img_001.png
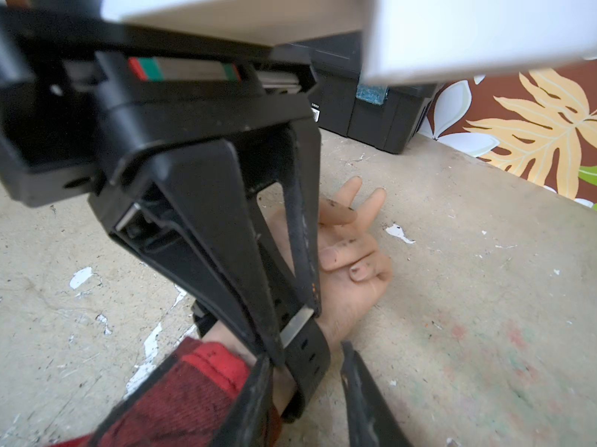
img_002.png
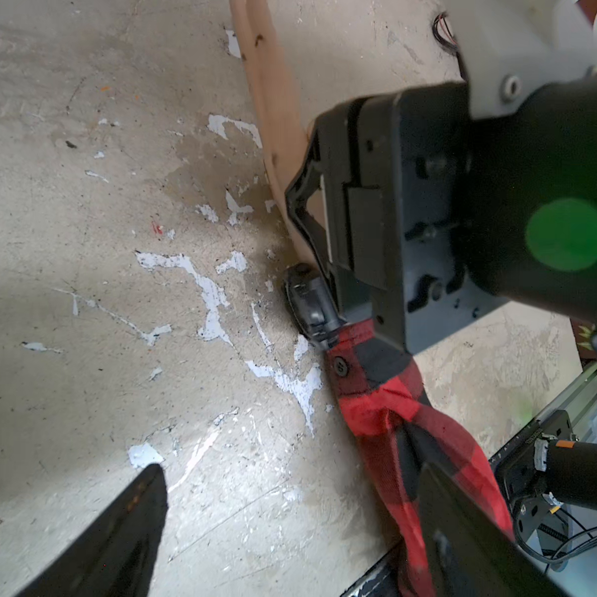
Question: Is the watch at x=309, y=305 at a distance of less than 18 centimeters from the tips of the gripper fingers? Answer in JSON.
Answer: {"answer": true}

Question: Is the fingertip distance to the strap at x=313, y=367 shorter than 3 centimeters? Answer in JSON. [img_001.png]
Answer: {"answer": true}

